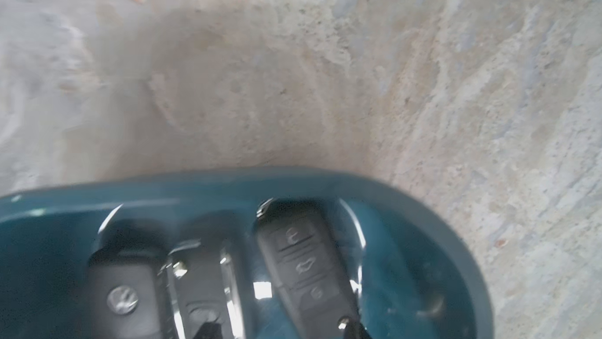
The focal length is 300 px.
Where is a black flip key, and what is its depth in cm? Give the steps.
Location: (297, 244)
Opposite edges: (274, 286), (340, 260)
Apparent span = sqrt((340 - 274)^2 + (286 - 260)^2) = 71 px
True span ≈ 3.1 cm
Depth = focal length * true span / apparent span = 300 * 3.1 / 71 = 13.1 cm
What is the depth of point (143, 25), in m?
0.128
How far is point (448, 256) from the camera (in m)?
0.078
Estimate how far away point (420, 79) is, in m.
0.134
